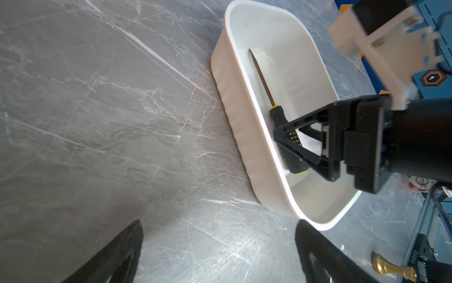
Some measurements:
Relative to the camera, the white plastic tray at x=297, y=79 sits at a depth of 0.27m.
